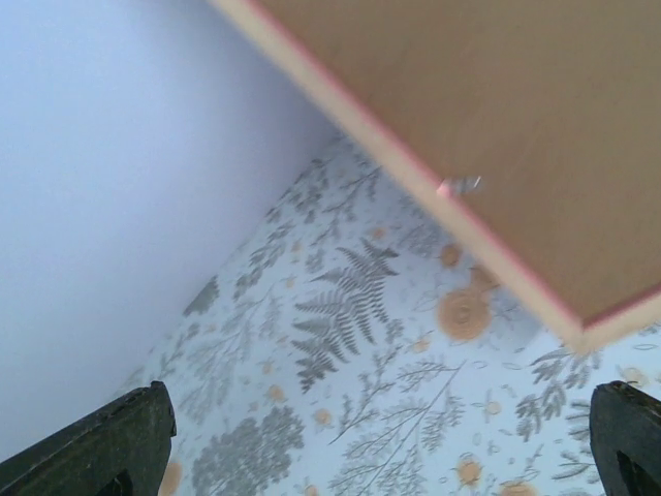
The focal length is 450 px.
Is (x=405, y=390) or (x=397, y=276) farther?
(x=397, y=276)

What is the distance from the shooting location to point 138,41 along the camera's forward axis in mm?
360

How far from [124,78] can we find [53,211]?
12.7 cm

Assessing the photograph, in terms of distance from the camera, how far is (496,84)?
0.246 m

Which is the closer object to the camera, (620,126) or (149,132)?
(620,126)

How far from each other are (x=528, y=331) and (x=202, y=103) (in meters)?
0.344

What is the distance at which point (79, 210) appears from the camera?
15.92 inches

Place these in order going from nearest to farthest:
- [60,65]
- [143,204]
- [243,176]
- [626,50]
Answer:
[626,50] < [60,65] < [143,204] < [243,176]

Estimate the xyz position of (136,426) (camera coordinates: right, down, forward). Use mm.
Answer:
(-35, 33, 85)

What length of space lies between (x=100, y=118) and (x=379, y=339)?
29.5 cm

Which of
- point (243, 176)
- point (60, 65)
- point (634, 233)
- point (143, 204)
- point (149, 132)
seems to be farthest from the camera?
point (243, 176)

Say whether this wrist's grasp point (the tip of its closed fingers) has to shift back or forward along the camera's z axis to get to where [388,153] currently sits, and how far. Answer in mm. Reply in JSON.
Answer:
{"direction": "forward", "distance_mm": 177}

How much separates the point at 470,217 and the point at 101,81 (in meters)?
0.299

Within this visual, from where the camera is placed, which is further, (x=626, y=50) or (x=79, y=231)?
(x=79, y=231)

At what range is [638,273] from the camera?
0.839 ft

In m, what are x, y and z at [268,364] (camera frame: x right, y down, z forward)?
(-0.060, 0.115, 0.449)

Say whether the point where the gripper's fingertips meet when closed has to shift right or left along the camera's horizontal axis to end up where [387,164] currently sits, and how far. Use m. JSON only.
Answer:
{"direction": "right", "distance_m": 0.026}

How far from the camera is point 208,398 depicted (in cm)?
47.0

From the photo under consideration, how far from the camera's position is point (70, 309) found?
0.453 meters

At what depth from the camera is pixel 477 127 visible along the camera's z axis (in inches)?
10.15

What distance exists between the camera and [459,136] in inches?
10.35

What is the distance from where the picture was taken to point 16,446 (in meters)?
0.504

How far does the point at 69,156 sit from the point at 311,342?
0.258 metres

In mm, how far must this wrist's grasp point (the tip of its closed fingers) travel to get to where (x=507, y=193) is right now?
211

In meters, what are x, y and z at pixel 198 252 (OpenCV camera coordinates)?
(-0.144, 0.005, 0.510)

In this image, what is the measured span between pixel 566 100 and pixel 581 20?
41mm

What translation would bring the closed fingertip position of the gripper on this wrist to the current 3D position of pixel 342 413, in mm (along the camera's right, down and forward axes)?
(1, 110, 294)
